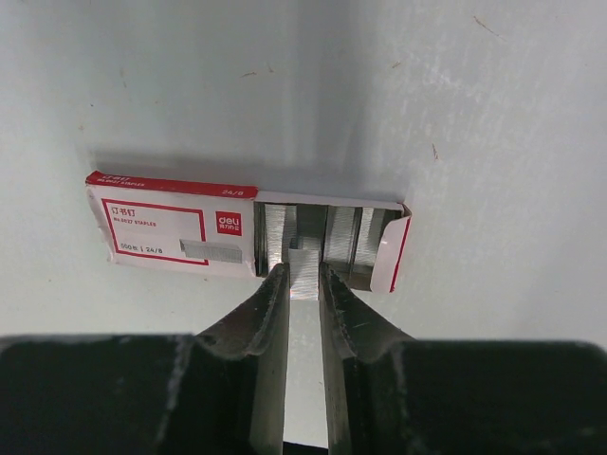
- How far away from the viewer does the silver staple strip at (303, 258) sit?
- 154 millimetres
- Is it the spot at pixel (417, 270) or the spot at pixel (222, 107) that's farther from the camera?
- The spot at pixel (417, 270)
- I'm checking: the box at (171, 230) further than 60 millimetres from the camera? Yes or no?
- Yes
